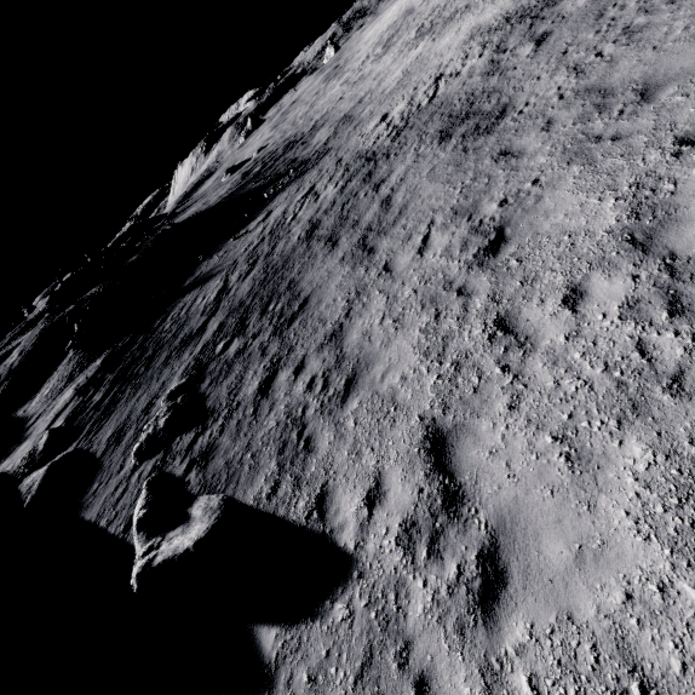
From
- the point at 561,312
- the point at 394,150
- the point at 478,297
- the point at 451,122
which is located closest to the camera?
the point at 561,312

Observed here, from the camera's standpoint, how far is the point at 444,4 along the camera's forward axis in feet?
101

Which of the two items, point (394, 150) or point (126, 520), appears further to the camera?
point (394, 150)

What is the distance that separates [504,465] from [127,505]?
925 centimetres

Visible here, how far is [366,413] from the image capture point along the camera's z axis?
6.98 meters

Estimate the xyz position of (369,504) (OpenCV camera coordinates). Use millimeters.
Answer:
(327, 2293, 5787)

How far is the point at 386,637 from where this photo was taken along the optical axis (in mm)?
4562

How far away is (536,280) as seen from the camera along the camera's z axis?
6375mm

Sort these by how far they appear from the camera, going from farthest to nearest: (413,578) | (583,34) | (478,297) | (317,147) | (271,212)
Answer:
(317,147)
(271,212)
(583,34)
(478,297)
(413,578)

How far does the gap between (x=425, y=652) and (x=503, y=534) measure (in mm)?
1472

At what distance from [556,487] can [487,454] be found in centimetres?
90

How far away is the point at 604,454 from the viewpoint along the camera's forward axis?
4.27 meters

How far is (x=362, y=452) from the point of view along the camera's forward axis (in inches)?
255

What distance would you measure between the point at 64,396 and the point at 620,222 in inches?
917

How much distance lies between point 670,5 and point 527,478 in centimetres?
1172

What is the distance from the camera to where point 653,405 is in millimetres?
4251

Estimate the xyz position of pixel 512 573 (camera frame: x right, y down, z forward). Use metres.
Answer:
(1.73, 2.35, 4.16)

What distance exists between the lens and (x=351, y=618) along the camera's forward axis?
4934 millimetres

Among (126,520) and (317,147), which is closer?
(126,520)

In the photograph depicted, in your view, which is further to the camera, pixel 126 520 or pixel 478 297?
pixel 126 520

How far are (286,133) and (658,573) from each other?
57115mm

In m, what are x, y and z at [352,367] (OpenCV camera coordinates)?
(0.11, 0.40, 8.05)

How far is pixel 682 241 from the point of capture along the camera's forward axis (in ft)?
16.9
